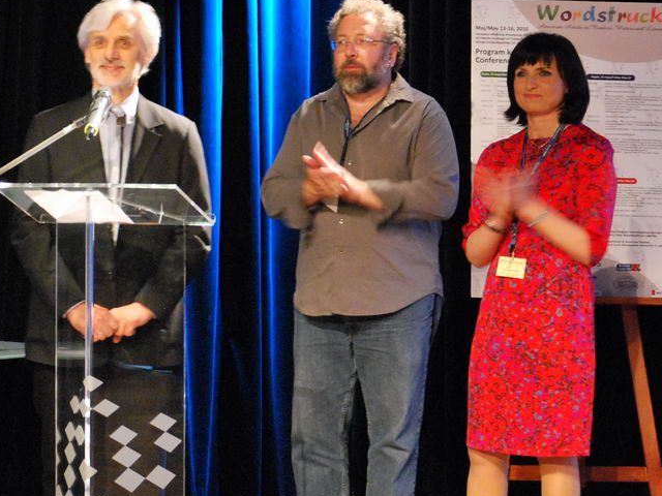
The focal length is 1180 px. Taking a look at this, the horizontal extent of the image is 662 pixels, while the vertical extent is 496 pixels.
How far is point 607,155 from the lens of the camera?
332cm

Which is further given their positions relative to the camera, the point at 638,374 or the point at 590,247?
the point at 638,374

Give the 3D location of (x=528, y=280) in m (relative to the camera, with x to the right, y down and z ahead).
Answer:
(0.55, 0.09, 3.32)

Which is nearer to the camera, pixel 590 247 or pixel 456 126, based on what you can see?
pixel 590 247

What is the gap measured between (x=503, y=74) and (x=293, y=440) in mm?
1536

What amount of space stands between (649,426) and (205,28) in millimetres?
2209

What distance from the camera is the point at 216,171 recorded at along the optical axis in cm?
458

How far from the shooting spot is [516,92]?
3.44 metres

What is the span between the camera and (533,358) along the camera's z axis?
3.28m

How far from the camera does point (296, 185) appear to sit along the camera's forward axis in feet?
12.3

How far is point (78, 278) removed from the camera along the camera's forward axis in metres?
2.81

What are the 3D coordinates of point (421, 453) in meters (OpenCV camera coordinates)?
(0.38, 0.86, 4.95)

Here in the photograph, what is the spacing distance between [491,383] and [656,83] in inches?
61.0

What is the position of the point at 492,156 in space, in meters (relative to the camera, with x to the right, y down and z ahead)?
(0.49, -0.28, 3.55)

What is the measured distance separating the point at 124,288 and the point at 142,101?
87cm

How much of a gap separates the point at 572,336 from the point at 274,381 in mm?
1775

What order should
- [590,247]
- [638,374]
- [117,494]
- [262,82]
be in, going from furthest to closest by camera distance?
[262,82] > [638,374] > [590,247] > [117,494]

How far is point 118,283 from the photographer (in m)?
2.82

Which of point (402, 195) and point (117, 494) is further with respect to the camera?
point (402, 195)

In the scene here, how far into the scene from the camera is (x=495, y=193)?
327 centimetres

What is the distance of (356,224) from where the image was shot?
3676 mm

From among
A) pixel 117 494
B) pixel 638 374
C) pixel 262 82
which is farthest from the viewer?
pixel 262 82

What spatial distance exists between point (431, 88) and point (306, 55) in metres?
0.54
